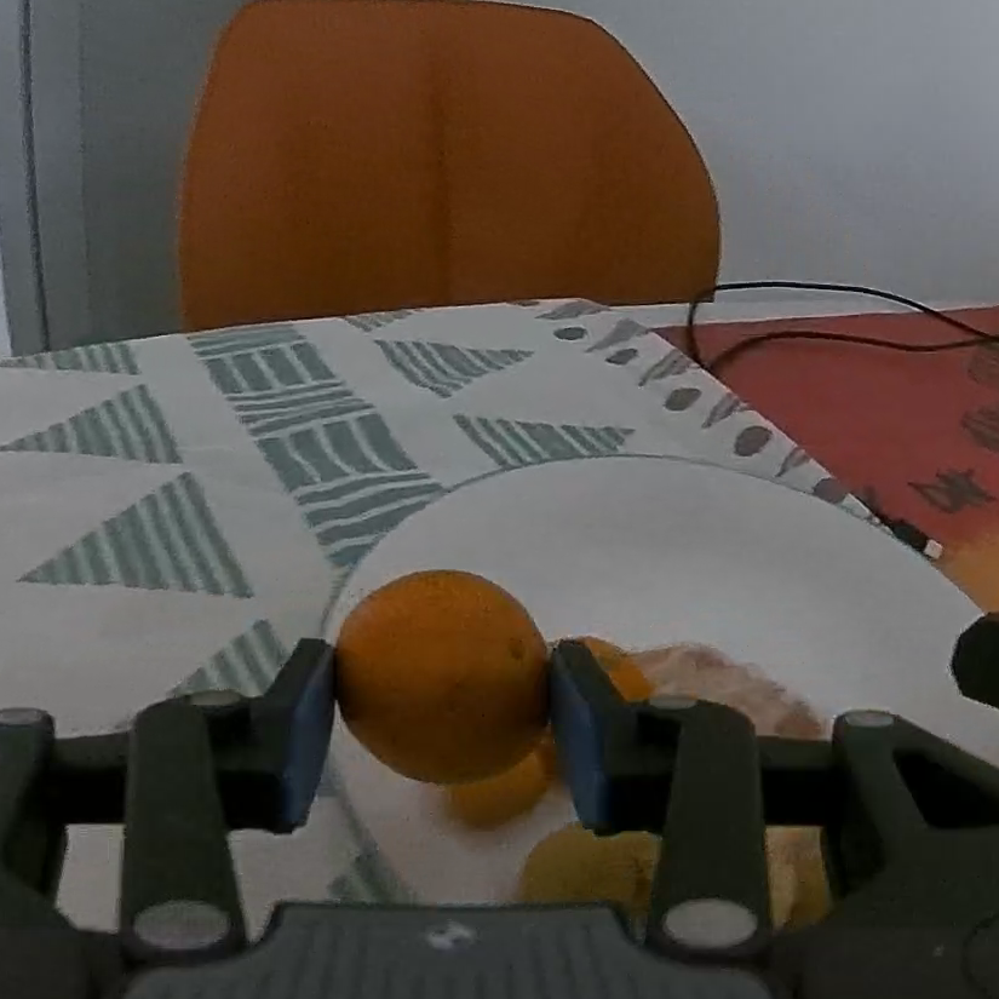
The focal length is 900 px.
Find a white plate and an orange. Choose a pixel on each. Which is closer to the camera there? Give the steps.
White plate: pixel (621, 549), depth ≈ 28.7 cm
Orange: pixel (440, 658), depth ≈ 13.1 cm
Compare the depths: 13.1 < 28.7
Closer to the camera: orange
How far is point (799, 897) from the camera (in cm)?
16.6
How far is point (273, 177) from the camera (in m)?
0.62
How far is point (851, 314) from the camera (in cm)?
58.2
